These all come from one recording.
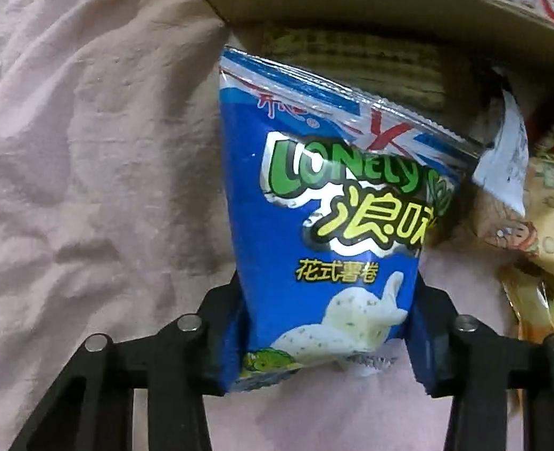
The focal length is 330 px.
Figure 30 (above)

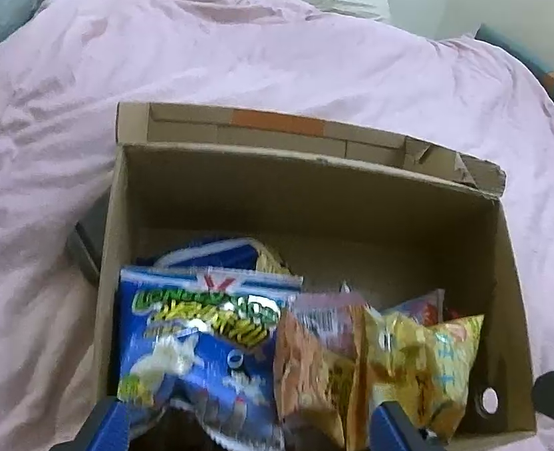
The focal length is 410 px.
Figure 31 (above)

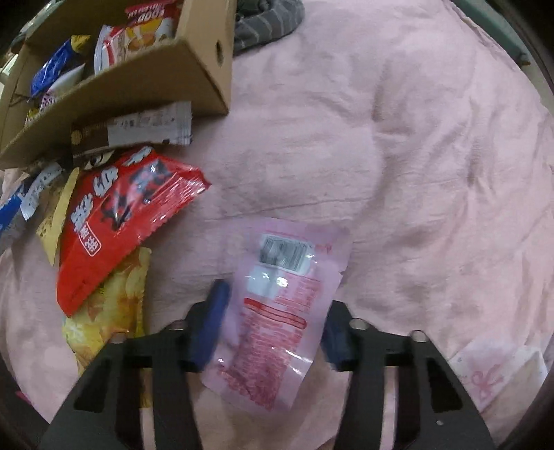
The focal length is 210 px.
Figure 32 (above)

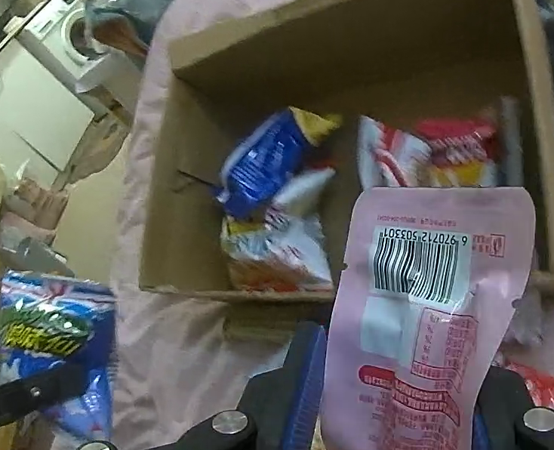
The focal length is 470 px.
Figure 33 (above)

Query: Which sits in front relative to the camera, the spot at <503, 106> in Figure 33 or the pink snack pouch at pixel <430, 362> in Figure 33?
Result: pink snack pouch at pixel <430, 362> in Figure 33
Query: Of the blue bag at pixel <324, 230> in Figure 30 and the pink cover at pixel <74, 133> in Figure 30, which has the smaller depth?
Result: blue bag
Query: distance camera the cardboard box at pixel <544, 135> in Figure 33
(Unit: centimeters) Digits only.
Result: 17.3
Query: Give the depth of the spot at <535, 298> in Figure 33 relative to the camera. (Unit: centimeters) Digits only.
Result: 21.3
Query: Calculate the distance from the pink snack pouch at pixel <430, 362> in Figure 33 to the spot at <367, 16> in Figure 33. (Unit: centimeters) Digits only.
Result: 25.0
